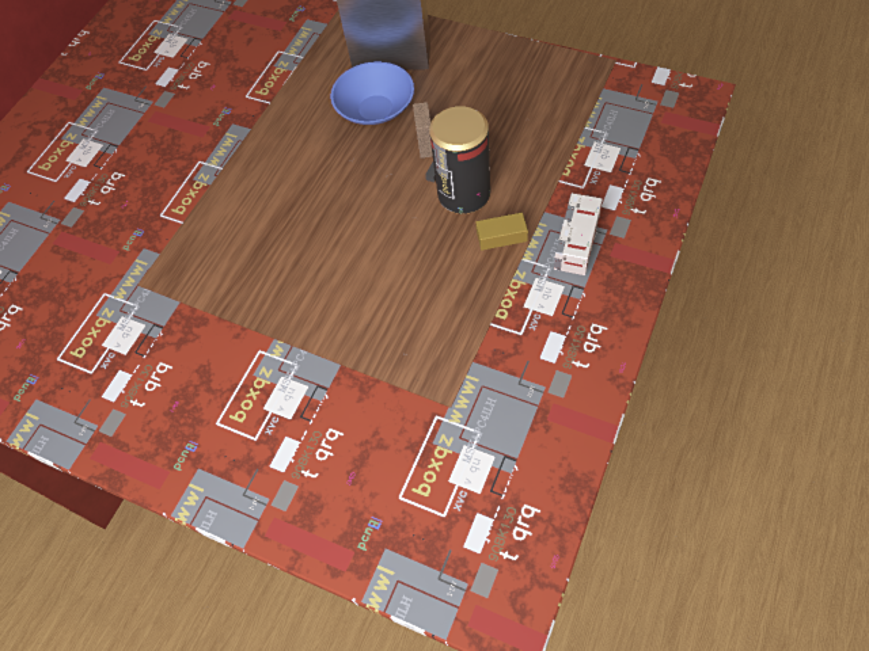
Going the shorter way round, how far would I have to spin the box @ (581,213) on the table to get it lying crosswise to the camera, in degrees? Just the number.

73

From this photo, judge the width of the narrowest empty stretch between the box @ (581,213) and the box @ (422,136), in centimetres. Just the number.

19

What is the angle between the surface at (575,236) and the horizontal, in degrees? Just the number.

0

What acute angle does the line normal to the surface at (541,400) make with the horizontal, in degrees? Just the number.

90

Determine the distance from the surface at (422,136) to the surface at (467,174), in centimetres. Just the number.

12

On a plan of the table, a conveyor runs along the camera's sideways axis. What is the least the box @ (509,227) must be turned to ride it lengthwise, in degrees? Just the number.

10

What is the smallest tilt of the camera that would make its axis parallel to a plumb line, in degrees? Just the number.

30

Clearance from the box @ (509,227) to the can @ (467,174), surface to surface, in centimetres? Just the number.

3

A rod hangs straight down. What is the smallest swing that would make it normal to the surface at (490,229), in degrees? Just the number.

2

